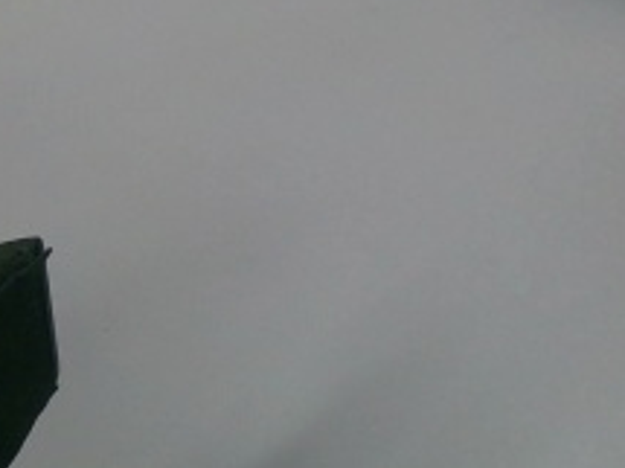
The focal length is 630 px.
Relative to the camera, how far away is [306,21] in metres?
0.31

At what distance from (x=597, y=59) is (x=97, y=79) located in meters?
0.23

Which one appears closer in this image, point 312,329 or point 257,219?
point 312,329

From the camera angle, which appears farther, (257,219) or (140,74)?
(140,74)

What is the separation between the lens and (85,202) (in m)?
0.21

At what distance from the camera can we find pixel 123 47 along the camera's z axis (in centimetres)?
28.1

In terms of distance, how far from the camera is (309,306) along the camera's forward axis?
0.619 feet

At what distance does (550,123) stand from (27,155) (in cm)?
20.5

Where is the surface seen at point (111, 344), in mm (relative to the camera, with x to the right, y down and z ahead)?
(-56, 31, 175)

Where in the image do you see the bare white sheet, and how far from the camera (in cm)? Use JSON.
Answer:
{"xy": [329, 164], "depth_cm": 23.4}

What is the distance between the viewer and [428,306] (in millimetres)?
192

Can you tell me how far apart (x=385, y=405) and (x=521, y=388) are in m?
0.04

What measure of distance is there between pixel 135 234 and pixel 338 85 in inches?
4.51

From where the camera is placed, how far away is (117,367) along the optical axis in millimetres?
170

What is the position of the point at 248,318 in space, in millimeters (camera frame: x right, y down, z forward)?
(-19, 25, 185)

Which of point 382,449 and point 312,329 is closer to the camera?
point 382,449

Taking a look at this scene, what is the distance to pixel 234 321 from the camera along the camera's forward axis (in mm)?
183

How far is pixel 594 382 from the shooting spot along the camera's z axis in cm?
17.7
